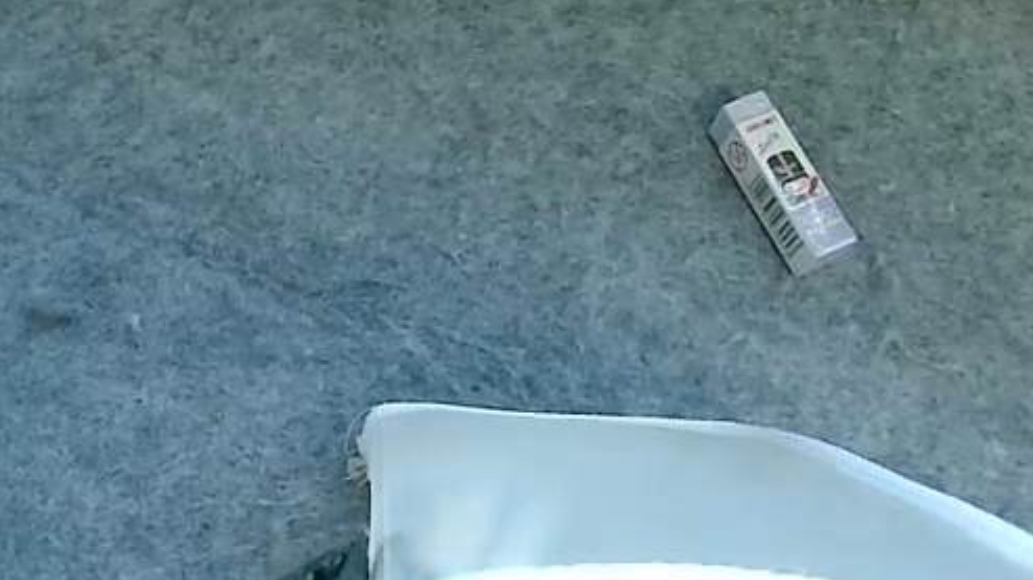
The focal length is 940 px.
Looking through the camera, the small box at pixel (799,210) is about 29.3 centimetres away.
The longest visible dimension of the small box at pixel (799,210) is 5.9 centimetres.
